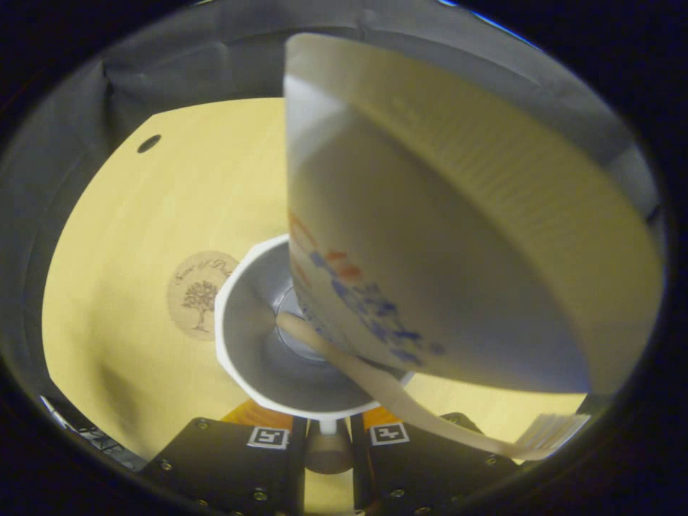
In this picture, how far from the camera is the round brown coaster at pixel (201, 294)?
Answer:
0.178 m.
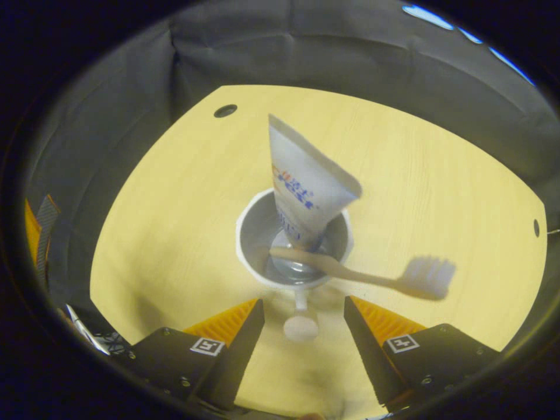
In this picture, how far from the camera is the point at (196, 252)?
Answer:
0.227 m.
